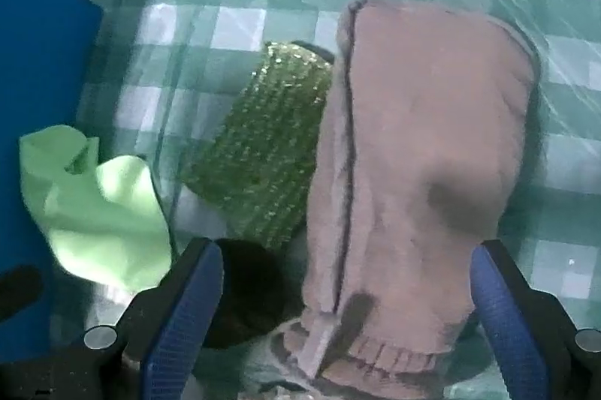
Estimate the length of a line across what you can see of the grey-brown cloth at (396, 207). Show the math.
Physical size ~ 9.0 cm
Edge pixels: (311, 189), (496, 229)
Size in pixels = sqrt((496 - 311)**2 + (229 - 189)**2) = 189 px
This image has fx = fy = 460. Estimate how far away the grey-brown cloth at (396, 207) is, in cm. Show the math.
Distance = focal length * physical size / size in pixels = 460 * 9.0 / 189 = 21.9 cm
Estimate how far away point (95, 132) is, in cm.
29.7
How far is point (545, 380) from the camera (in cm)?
6.7
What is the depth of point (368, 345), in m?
0.181
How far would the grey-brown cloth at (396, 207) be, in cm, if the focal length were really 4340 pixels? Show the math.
Distance = focal length * physical size / size in pixels = 4340 * 9.0 / 189 = 206.7 cm
